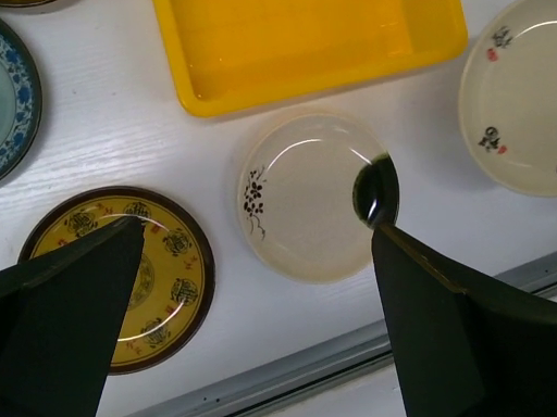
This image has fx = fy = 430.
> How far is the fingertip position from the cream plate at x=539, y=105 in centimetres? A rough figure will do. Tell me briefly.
28 centimetres in a straight line.
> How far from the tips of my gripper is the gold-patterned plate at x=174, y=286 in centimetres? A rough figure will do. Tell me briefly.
roughly 24 centimetres
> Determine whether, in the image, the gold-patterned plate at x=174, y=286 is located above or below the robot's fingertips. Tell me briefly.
The gold-patterned plate at x=174, y=286 appears below the robot's fingertips in the image.
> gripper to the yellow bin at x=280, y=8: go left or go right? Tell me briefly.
Right, as far as I can tell.
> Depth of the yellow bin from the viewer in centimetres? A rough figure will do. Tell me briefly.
Around 38 centimetres.
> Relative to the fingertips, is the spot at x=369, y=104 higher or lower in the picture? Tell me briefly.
The spot at x=369, y=104 is higher in the picture.
